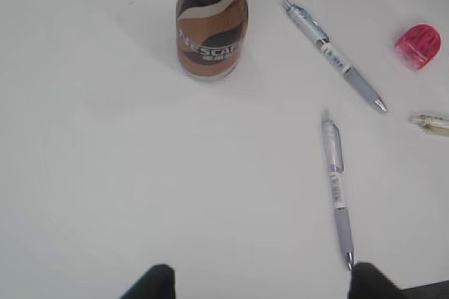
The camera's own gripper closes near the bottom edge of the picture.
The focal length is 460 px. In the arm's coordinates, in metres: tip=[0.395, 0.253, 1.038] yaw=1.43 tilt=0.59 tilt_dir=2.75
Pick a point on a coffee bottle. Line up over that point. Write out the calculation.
Coffee bottle: pixel (211, 12)
Where the gripper would land: (204, 278)
Error right in the picture ≈ -0.007 m
Error up in the picture ≈ 0.186 m
Picture right, in the arm's axes = (cos(yaw), sin(yaw)) = (cos(1.43), sin(1.43)) = (0.140, 0.990)
Picture up, in the arm's axes = (-sin(yaw), cos(yaw)) = (-0.990, 0.140)
Move = error right × picture right + error up × picture up = -0.007 × (0.140, 0.990) + 0.186 × (-0.990, 0.140) = (-0.185, 0.019) m
New position = tip + move = (0.395, 0.253) + (-0.185, 0.019) = (0.210, 0.272) m
Distance to move = √((-0.185)² + 0.019²) = 0.186 m
Lined up before the move (within 0.02 m)? 0.186 ≥ 0.02, so no
